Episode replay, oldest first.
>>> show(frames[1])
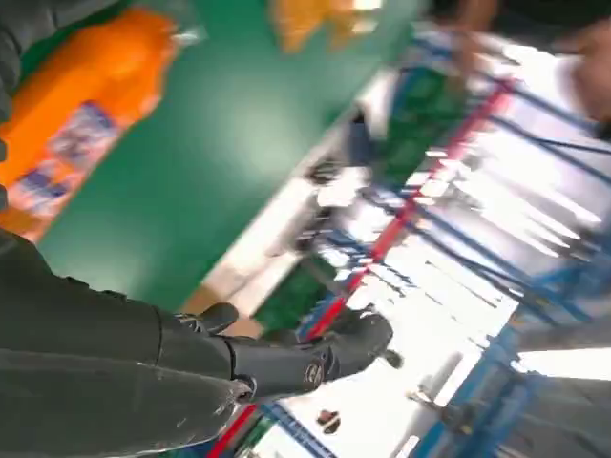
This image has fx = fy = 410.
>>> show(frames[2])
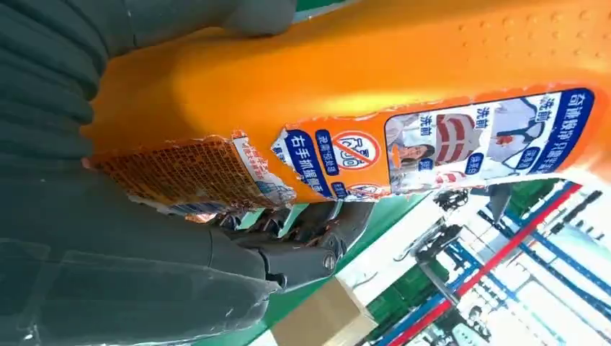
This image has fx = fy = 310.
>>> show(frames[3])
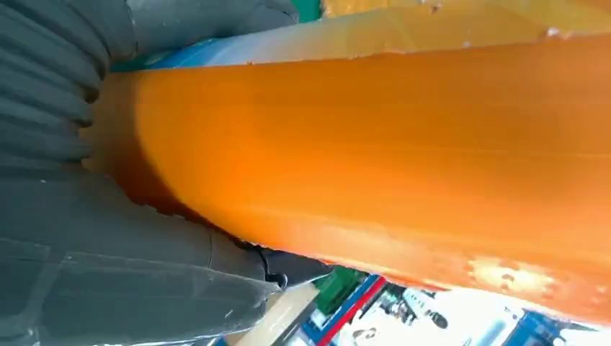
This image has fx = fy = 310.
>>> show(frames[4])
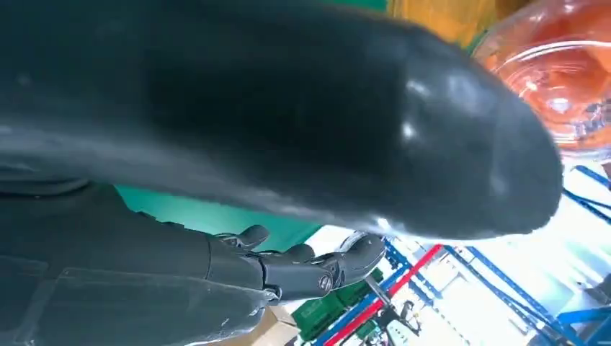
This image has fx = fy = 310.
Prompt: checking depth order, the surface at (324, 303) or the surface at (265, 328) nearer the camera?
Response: The surface at (265, 328)

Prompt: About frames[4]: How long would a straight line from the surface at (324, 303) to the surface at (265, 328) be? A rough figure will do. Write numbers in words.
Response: One hundred sixty-seven centimetres

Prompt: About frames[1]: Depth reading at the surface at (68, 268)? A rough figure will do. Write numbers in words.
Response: Fifty-one centimetres

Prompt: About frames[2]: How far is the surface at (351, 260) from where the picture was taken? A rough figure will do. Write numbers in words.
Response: Seventy-seven centimetres

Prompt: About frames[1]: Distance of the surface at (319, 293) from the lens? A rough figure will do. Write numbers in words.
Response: Two hundred fifty-five centimetres

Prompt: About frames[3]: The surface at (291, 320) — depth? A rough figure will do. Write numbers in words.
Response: Eighty-eight centimetres

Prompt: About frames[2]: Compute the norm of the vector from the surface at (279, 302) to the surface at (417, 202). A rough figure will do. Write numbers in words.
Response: Forty centimetres

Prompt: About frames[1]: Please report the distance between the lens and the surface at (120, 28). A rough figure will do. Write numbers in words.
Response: Thirty-four centimetres

